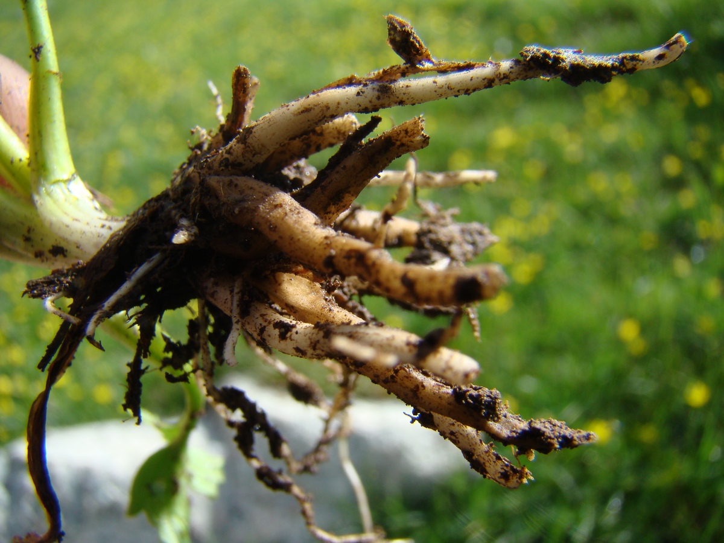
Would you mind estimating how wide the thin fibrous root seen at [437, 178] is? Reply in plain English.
It measures about 0.2 cm.
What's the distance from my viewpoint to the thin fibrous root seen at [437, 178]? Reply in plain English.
It's about 9.5 cm away.
